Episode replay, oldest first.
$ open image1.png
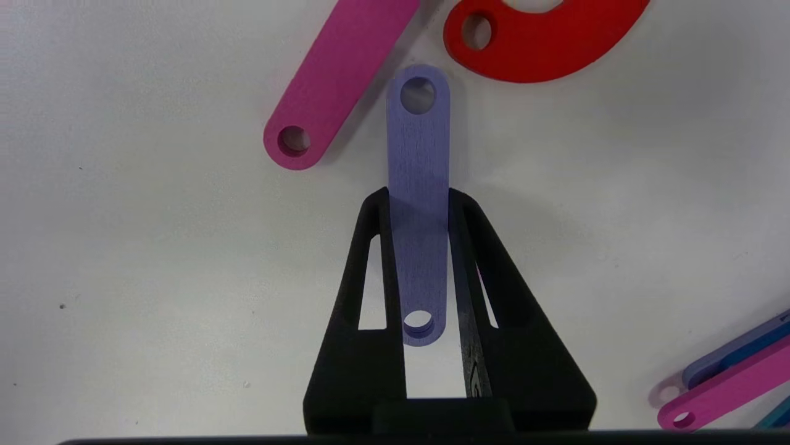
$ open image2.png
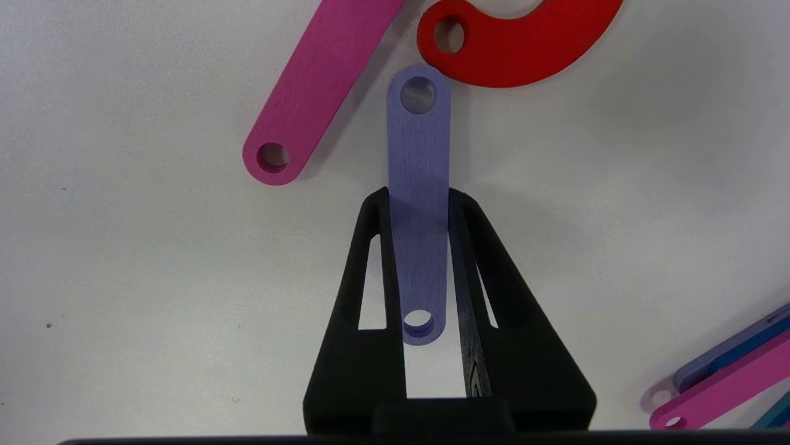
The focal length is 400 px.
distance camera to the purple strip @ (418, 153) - 11.0 cm
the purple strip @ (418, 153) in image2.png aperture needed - 1.7 cm
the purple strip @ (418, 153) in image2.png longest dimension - 8.5 cm
